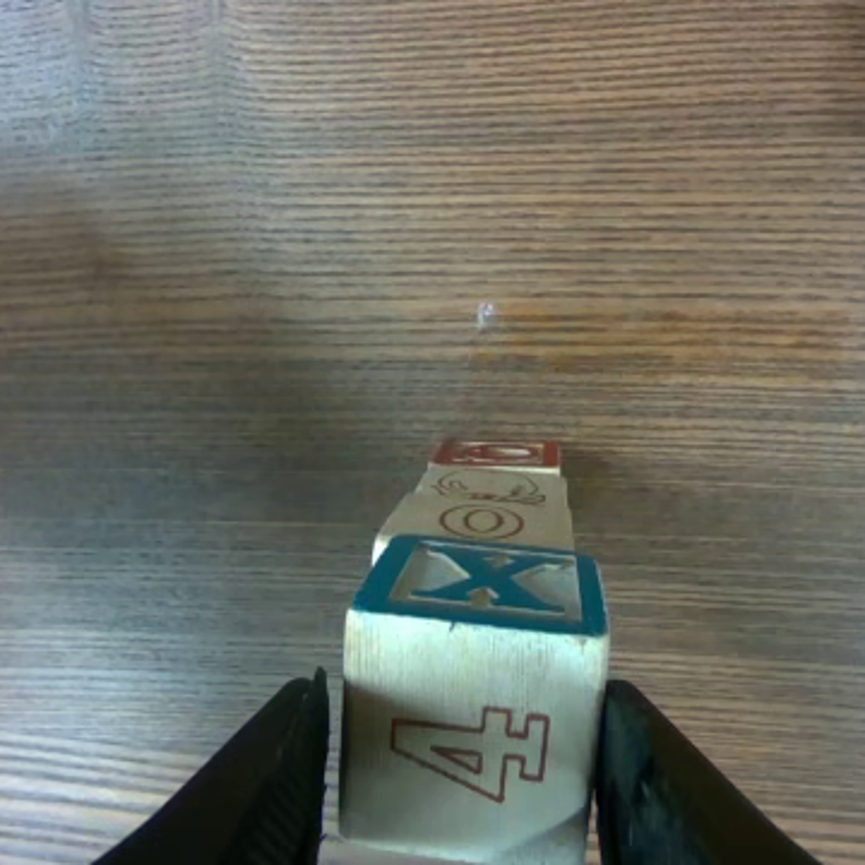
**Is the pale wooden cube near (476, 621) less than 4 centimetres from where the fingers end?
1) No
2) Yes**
2

